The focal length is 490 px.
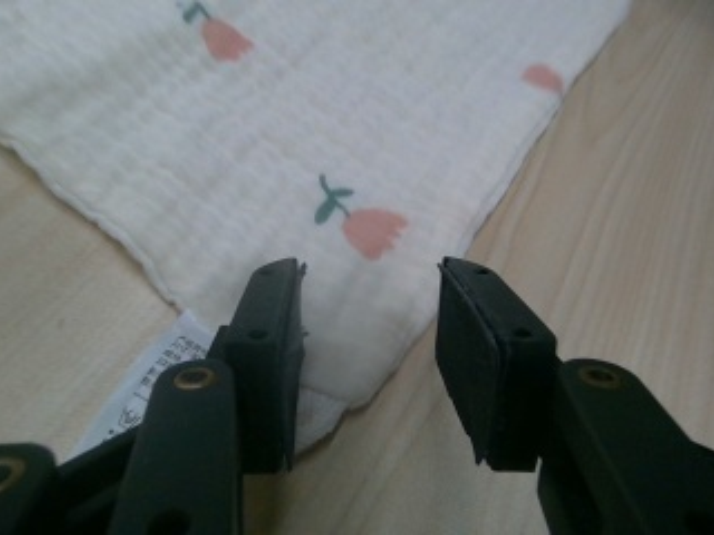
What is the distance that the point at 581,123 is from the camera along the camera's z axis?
0.599ft

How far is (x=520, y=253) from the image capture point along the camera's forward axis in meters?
0.148

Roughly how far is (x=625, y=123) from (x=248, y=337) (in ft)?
0.589

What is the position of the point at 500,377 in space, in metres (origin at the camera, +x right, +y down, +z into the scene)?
(0.021, 0.016, 0.073)

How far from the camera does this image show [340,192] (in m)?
0.139

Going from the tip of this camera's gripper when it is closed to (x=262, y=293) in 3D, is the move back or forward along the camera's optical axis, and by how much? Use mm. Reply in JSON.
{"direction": "back", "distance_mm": 28}

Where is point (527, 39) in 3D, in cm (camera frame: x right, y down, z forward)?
(6.6, -8.9, 19.1)

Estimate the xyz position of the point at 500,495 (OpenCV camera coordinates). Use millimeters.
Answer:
(34, 54, 117)

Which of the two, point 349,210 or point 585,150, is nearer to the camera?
point 349,210

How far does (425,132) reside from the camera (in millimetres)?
157

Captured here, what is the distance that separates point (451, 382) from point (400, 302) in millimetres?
39

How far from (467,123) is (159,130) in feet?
0.320

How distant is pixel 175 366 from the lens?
0.225ft

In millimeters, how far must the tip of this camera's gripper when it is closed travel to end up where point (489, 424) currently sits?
46

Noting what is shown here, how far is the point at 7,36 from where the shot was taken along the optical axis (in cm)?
13.0

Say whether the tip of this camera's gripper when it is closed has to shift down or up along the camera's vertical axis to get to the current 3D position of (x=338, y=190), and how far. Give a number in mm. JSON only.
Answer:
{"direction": "up", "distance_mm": 30}

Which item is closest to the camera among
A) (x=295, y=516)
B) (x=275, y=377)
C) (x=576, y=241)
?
(x=275, y=377)

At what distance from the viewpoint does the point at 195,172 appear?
0.128 m

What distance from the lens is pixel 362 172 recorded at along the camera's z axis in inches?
5.66

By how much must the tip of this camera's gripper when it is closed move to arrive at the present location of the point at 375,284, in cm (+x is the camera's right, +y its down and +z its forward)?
(0.3, -0.3, 1.6)

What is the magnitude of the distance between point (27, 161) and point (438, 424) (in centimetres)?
12.2

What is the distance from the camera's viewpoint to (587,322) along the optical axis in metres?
0.145

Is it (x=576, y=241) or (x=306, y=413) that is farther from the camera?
(x=576, y=241)

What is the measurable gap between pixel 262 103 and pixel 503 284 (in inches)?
3.64

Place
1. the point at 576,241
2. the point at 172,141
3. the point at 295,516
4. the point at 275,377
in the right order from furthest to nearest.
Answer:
the point at 576,241 > the point at 172,141 > the point at 295,516 > the point at 275,377

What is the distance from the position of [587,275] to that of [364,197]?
7.3cm

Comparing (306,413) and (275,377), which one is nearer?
(275,377)
